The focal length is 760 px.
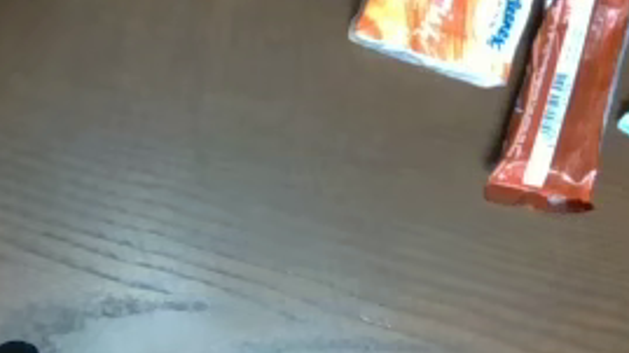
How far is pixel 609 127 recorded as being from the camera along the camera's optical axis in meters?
0.36

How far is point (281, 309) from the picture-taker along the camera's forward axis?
0.37m

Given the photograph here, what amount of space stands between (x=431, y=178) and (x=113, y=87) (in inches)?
6.05

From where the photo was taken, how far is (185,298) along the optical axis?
371 mm

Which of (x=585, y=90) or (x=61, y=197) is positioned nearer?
(x=585, y=90)

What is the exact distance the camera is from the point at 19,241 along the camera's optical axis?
14.40 inches

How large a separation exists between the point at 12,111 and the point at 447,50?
0.20 meters

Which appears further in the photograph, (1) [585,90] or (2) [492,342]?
(2) [492,342]

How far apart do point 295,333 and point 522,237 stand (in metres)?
0.12

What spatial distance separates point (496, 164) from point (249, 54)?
0.413ft

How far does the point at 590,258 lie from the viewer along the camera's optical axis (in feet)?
1.22

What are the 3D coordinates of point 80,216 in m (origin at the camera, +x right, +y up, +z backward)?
(-0.105, -0.017, -0.365)

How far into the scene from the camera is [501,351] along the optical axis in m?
0.38

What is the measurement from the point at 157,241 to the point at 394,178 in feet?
0.37

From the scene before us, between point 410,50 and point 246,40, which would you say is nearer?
point 410,50

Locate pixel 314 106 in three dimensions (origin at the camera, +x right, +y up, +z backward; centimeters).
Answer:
(0.1, 3.3, -36.0)

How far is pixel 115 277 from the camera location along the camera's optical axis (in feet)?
1.21

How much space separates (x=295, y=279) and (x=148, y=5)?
0.14m

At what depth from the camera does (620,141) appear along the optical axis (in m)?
0.36

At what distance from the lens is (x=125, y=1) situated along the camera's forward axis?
1.155 ft

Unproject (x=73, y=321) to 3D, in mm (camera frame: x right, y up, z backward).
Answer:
(-109, -66, -371)
